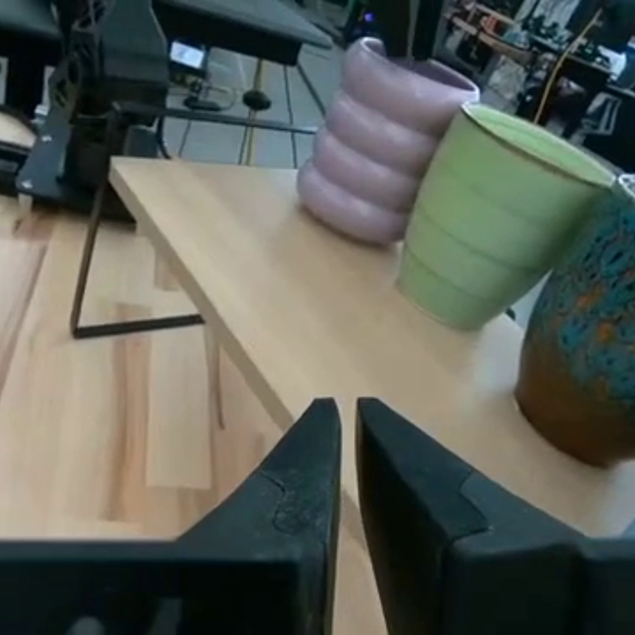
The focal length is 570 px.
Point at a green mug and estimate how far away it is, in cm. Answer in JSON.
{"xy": [515, 186], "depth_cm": 26.4}
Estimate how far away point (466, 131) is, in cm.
27.5
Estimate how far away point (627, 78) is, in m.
3.909
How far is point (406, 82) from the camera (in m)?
0.308
